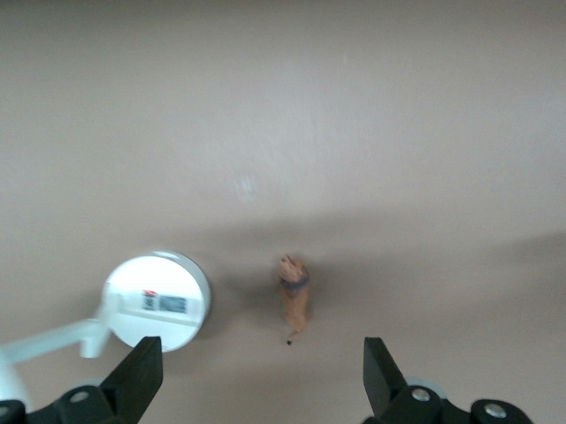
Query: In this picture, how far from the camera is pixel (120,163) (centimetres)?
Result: It's 42.4 cm away.
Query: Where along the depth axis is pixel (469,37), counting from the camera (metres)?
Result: It's 0.405 m away.
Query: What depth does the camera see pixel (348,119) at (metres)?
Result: Roughly 0.417 m.
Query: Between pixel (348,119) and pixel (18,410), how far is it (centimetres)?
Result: It's about 39.5 cm.
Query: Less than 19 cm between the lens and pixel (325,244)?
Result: No.
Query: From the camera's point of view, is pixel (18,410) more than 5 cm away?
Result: Yes.
